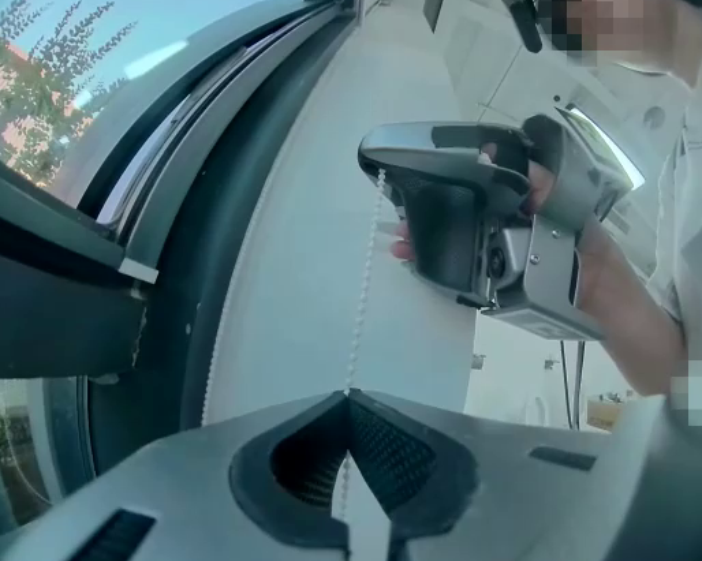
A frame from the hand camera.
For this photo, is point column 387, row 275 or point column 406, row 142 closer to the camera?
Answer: point column 406, row 142
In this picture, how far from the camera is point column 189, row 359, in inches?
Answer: 4.7 inches
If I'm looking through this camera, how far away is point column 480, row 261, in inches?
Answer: 5.0 inches
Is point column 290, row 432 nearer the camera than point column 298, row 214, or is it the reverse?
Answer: point column 290, row 432
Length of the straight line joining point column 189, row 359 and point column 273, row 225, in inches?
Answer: 5.3 inches
